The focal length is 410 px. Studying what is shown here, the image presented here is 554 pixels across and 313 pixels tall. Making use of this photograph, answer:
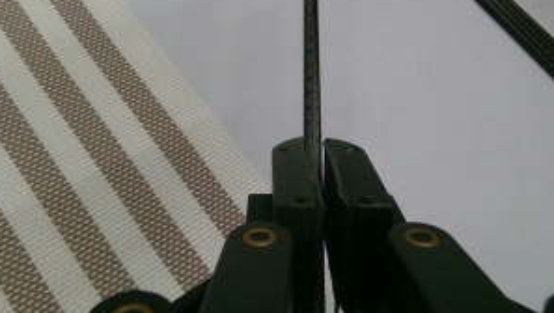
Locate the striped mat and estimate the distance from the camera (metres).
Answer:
(25, 161), 0.146 metres

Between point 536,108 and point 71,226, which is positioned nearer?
point 71,226

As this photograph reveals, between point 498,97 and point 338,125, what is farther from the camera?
point 498,97

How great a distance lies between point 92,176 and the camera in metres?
0.149

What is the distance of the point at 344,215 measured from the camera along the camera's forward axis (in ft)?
0.259

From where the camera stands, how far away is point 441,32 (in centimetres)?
21.5

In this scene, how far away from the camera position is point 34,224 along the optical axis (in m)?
0.139

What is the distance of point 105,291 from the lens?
0.136 meters

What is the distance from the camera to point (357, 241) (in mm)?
76

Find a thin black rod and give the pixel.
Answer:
[310,38]

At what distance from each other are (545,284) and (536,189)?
0.144ft

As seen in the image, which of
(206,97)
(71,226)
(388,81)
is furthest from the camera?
(388,81)

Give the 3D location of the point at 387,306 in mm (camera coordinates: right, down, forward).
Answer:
(21, 28, 76)

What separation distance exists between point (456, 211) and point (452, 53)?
3.44 inches

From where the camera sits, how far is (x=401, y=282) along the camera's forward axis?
0.065m

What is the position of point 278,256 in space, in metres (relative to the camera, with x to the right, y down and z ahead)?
(0.000, 0.016, 0.066)

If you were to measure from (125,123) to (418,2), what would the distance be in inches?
6.58

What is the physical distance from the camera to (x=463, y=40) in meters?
0.217

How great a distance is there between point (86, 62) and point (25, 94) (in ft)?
0.086
